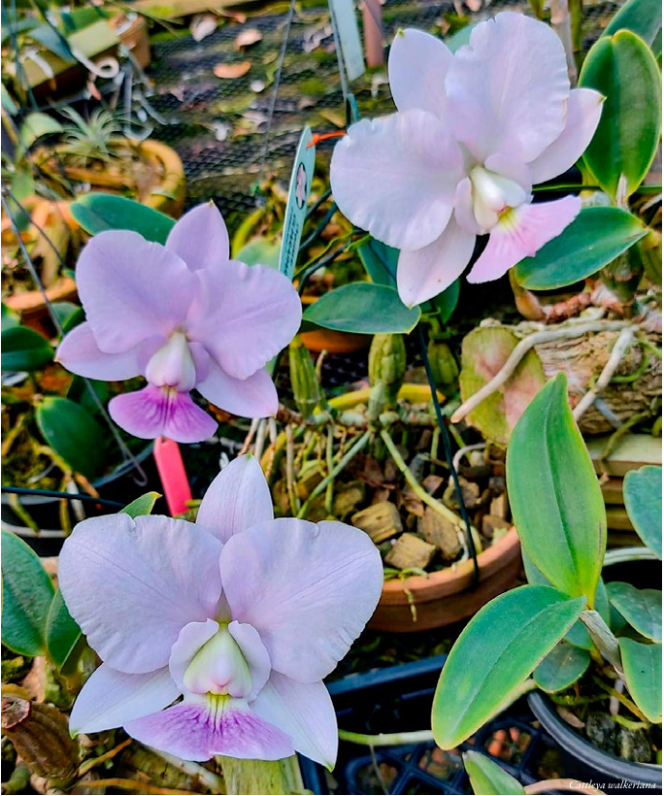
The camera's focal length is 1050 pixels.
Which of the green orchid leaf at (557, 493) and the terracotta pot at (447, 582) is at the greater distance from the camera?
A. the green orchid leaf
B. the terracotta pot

B

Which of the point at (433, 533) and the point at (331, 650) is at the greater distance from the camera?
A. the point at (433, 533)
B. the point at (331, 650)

A

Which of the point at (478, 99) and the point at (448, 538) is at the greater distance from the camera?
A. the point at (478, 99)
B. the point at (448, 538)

B

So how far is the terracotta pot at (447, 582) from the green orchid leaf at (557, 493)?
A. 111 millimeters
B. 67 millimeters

A

